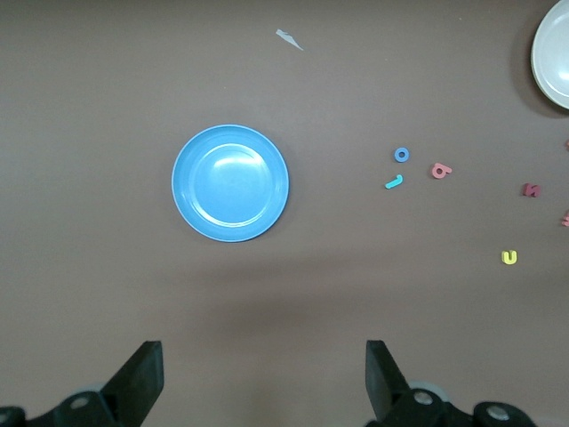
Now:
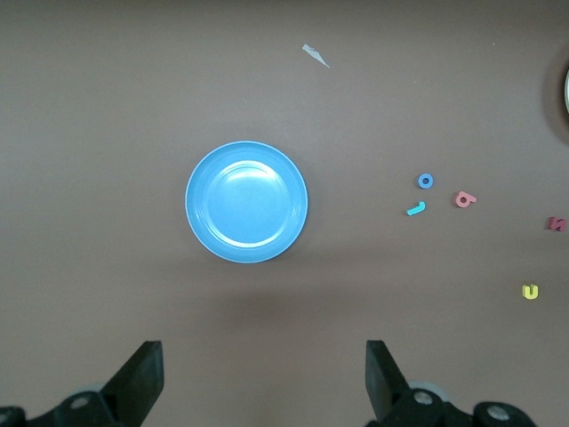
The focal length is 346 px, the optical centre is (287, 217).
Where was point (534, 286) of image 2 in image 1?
[513, 252]
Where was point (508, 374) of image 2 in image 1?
[491, 338]
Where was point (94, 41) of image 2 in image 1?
[77, 36]
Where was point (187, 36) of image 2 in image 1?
[165, 28]
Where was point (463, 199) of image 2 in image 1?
[439, 171]
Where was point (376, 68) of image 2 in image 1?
[348, 48]
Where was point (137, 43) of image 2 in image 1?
[118, 36]
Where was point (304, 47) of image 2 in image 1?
[278, 32]
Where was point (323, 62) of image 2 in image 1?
[296, 46]
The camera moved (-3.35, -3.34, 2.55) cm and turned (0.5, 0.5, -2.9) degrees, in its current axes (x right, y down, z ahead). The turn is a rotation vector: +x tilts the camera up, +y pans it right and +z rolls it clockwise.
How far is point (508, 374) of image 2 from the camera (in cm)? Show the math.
In image 1: (491, 338)
Lens distortion: small
With the camera's turn undone = (491, 338) rotated by (-0.5, -0.5, 2.9) degrees = (481, 351)
Shift in x = 481 - 508 = -27 px
Pixels from centre = 481 - 287 = 194 px
Depth = (focal length * move right - pixels from centre * move ahead) / shift = (346 * (-3.35) - 194 * 2.55) / (-27) = (-1159.1 - 494.7) / (-27) = -1653.8 / (-27) = 61.3 cm
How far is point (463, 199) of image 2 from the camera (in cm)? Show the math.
In image 1: (439, 171)
Lens distortion: small
With the camera's turn undone = (439, 171) rotated by (-0.5, -0.5, 2.9) degrees = (437, 182)
Shift in x = 437 - 463 = -26 px
Pixels from centre = 437 - 287 = 150 px
Depth = (focal length * move right - pixels from centre * move ahead) / shift = (346 * (-3.35) - 150 * 2.55) / (-26) = (-1159.1 - 382.5) / (-26) = -1541.6 / (-26) = 59.3 cm
